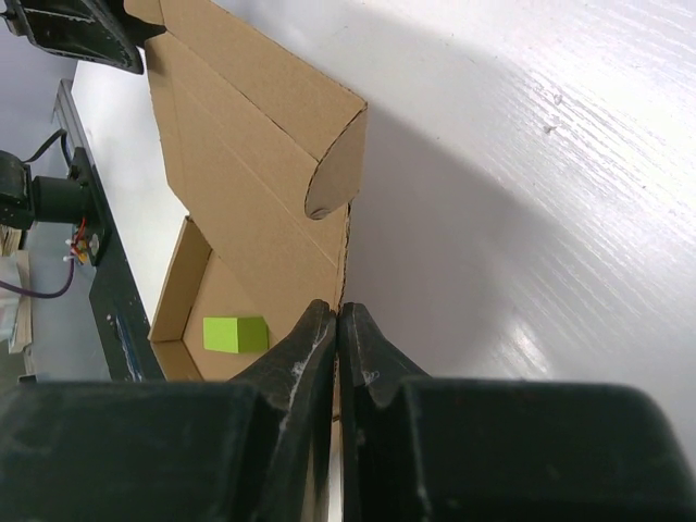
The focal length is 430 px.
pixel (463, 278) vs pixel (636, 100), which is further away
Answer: pixel (463, 278)
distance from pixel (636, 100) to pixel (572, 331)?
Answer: about 9.1 cm
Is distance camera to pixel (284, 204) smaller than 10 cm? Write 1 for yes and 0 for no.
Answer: 0
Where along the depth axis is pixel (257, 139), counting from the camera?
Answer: about 18.0 cm
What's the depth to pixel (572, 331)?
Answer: about 17.1 cm
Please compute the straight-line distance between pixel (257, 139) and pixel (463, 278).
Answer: about 11.4 cm
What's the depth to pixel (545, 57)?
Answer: about 18.0 cm
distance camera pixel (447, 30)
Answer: about 21.3 cm
